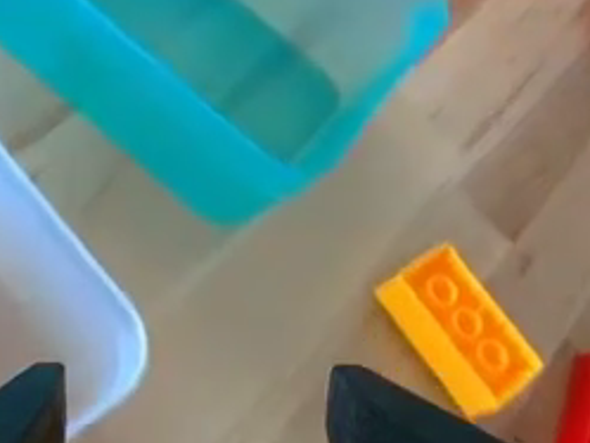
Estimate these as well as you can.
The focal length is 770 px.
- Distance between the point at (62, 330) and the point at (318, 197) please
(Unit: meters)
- 0.132 m.
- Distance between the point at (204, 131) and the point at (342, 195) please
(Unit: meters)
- 0.100 m.
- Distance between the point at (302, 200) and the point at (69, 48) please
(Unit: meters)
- 0.121 m.
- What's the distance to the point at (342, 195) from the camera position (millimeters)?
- 357 mm.
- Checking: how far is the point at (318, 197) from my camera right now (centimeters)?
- 35.1 cm.
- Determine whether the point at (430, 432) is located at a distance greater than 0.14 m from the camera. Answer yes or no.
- No.
